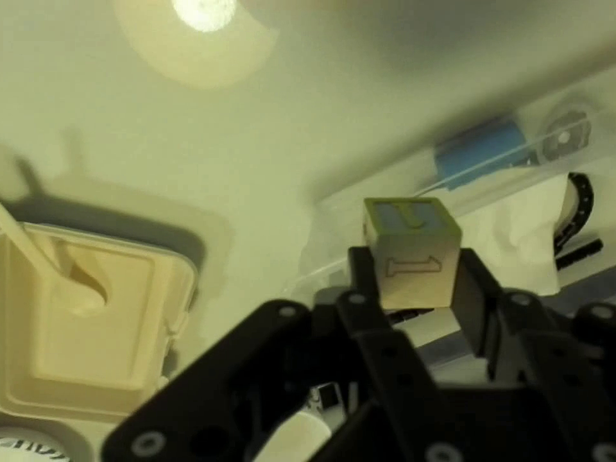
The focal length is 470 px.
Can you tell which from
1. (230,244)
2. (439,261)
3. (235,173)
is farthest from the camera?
(230,244)

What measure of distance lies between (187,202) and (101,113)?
0.087 metres

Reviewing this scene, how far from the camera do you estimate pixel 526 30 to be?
0.311 m

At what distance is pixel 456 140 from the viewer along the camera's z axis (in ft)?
1.155

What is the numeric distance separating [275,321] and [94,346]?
40.2 centimetres

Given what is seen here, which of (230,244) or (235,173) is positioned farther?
(230,244)

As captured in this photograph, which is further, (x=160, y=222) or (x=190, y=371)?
(x=160, y=222)

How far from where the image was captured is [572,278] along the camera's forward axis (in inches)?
17.53

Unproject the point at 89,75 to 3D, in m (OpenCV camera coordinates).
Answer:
(-0.142, -0.102, 0.313)

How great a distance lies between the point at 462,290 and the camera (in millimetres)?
152

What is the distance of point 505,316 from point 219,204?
0.942 feet

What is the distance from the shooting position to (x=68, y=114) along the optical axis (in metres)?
0.328

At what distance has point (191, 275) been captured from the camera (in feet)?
1.237

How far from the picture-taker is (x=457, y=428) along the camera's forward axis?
2.88 inches

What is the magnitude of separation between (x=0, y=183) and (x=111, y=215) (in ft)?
0.257

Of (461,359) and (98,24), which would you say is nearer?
(98,24)

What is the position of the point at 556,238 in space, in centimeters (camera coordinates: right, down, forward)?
(21.7, 0.6, 40.4)

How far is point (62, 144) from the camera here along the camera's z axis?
1.116 feet

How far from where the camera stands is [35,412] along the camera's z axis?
0.464 m

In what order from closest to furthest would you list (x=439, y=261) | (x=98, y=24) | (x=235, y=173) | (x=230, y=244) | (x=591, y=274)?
(x=439, y=261) → (x=98, y=24) → (x=235, y=173) → (x=230, y=244) → (x=591, y=274)

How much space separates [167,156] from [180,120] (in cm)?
3.0

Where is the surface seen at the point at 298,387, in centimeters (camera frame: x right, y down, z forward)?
(-0.2, 4.0, 12.0)

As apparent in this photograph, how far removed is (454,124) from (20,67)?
297 millimetres
